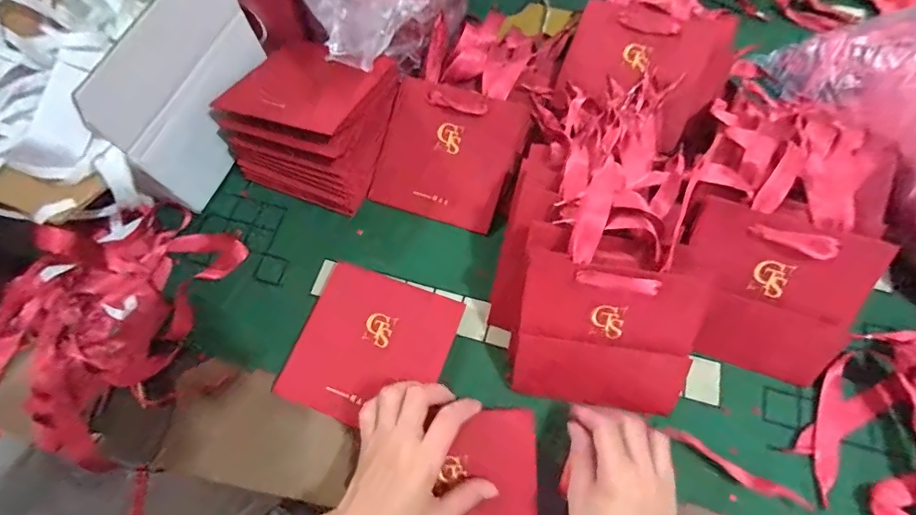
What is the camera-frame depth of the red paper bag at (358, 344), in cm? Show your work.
Edges: (399, 281), (340, 421)
Real size across the line of sight ~ 14.5 cm
Size in pixels = sqrt((399 - 340)**2 + (421 - 281)**2) = 152 px
Focal length ~ 440 px
Depth = focal length * real size / size in pixels = 440 * 14.5 / 152 = 42.0 cm
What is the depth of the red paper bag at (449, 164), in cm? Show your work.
Edges: (469, 90), (430, 219)
Real size across the line of sight ~ 14.6 cm
Size in pixels = sqrt((469 - 430)**2 + (219 - 90)**2) = 135 px
Depth = focal length * real size / size in pixels = 440 * 14.6 / 135 = 47.6 cm
